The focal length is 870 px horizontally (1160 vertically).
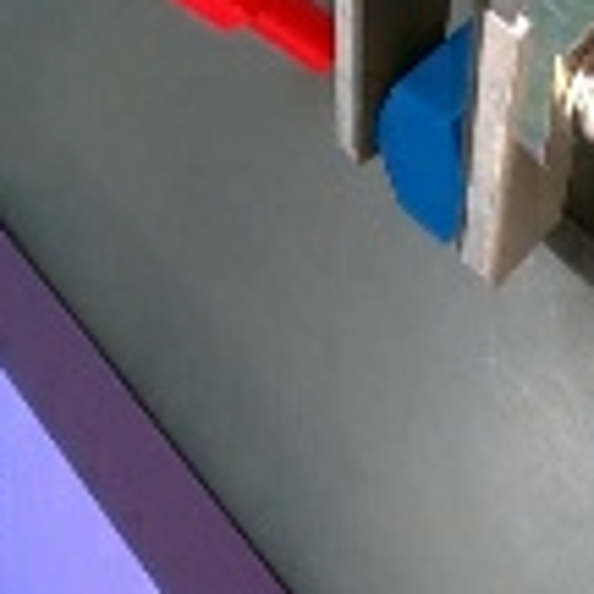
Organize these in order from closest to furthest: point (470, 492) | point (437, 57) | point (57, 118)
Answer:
point (437, 57) < point (470, 492) < point (57, 118)

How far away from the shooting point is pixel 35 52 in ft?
1.195

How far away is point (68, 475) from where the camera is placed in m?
0.262

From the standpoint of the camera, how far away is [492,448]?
24.5 cm

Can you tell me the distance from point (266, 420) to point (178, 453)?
1.51 inches

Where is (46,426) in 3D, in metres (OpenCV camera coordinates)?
(-0.075, 0.030, 0.271)

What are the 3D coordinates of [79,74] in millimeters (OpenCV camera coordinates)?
(-84, -65, 349)

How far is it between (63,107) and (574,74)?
0.276 metres

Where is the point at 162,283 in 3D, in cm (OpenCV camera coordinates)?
(-4.8, -0.3, 31.9)

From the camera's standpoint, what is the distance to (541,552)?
235 mm

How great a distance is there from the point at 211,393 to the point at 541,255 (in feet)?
0.398

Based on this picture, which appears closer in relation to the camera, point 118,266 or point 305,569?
point 305,569

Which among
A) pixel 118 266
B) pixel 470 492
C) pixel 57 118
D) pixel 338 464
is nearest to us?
pixel 470 492

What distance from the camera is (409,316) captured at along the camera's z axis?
0.863 ft

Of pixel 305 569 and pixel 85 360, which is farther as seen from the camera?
pixel 85 360

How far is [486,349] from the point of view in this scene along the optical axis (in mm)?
248

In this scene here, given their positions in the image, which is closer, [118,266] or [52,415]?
[52,415]

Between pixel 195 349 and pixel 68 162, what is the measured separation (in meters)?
0.086

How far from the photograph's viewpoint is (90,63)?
0.347m

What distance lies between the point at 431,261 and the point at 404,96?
12.0cm

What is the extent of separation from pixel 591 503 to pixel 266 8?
0.457 feet

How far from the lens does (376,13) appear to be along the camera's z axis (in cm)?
14.2

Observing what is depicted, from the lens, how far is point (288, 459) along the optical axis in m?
0.284
